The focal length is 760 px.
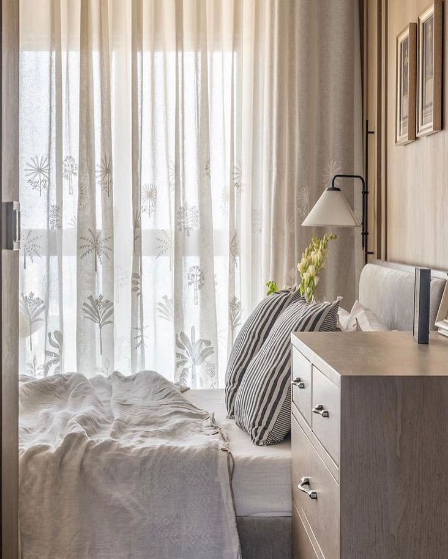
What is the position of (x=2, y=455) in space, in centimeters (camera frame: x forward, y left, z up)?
(135, 40, -32)

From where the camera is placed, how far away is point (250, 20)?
4026 millimetres

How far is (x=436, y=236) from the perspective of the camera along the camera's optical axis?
280 cm

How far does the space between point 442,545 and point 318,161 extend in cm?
283

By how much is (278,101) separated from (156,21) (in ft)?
2.57

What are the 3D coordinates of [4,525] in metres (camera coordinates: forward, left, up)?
(1.36, 0.39, -0.44)

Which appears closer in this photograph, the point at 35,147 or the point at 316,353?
the point at 316,353

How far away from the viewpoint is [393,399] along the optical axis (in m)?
1.46

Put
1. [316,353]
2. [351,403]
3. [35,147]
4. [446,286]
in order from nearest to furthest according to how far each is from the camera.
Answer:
[351,403], [316,353], [446,286], [35,147]

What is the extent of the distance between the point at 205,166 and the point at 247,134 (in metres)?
0.29

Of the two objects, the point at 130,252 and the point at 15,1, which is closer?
the point at 15,1

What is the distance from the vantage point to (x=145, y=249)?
406 centimetres

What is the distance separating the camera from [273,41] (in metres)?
3.99

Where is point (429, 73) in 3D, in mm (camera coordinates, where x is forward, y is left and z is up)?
(2793, -757, 761)

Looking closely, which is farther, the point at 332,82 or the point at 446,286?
the point at 332,82

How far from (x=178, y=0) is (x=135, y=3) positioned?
229mm

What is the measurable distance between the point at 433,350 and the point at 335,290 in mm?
2319

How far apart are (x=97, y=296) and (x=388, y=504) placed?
108 inches

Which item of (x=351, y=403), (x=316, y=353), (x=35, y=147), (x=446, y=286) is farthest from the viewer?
(x=35, y=147)

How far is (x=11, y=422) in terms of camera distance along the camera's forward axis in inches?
57.1

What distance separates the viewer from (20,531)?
2159mm

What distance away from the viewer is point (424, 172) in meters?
2.96

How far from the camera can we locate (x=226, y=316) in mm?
4112
